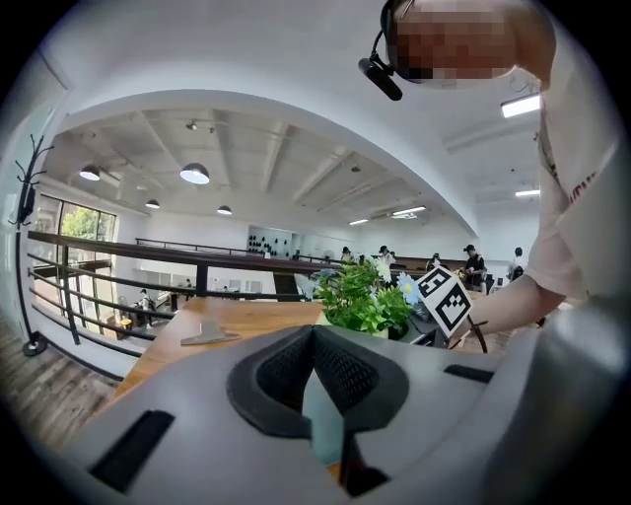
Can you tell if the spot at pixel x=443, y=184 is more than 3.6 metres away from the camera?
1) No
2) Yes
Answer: 1)
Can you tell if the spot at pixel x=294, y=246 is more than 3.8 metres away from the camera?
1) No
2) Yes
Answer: 2)
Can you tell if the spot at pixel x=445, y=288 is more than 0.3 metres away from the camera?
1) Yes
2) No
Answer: 2)
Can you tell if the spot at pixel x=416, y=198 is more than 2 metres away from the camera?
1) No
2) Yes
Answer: 2)
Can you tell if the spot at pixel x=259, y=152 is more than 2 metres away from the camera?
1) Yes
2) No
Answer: 1)
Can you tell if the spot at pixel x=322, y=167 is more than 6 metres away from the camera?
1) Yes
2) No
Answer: 2)
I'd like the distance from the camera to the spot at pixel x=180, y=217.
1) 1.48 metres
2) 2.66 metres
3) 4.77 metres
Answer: 3)
